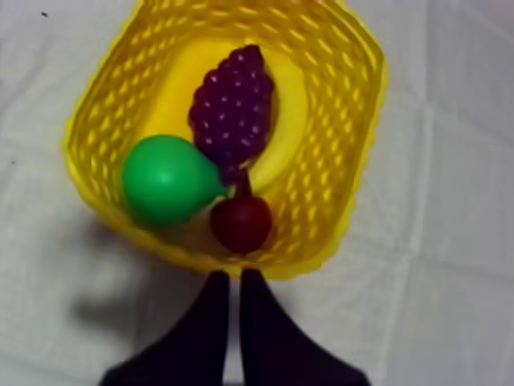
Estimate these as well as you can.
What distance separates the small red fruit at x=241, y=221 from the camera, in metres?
0.287 m

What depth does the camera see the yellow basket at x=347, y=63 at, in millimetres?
299 mm

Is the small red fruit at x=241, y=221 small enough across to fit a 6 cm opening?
yes

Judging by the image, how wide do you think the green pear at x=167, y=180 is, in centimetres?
6.5 cm

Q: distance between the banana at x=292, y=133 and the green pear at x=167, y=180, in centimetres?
11.1 cm

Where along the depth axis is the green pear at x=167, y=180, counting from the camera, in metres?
0.261 m

